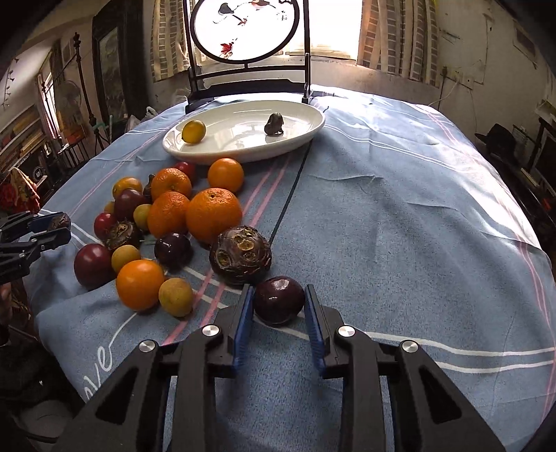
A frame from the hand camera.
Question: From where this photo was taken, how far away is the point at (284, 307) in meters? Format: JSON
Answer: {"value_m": 0.109}

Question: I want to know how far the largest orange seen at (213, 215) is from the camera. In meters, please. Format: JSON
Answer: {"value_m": 0.149}

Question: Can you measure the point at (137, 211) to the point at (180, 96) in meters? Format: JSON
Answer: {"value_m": 1.279}

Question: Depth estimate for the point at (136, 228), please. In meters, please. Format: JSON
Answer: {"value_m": 0.171}

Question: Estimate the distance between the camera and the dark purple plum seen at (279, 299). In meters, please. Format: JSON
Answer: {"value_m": 0.109}

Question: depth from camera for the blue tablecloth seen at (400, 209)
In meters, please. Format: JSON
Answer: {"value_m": 0.172}

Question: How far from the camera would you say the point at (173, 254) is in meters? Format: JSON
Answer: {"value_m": 0.144}

